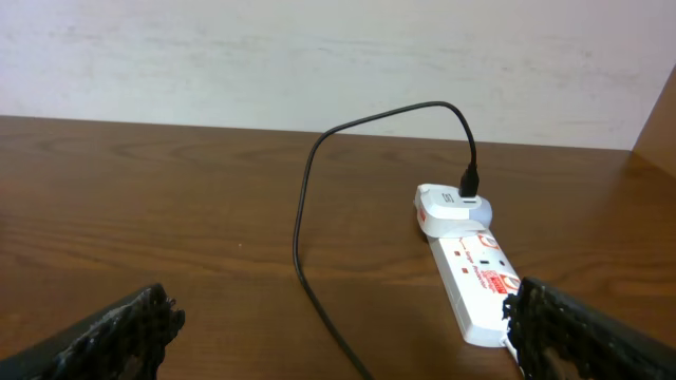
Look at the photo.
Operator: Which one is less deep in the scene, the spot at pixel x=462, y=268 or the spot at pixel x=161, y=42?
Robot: spot at pixel x=462, y=268
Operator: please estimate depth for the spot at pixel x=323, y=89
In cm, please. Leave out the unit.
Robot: 57.6
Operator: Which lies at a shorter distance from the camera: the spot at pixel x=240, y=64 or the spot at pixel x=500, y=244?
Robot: spot at pixel x=500, y=244
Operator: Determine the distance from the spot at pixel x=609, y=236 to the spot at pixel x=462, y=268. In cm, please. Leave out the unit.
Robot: 22.3
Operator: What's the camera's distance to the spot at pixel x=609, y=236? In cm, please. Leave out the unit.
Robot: 39.3
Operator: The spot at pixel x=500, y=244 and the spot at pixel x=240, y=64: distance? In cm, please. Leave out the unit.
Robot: 46.2
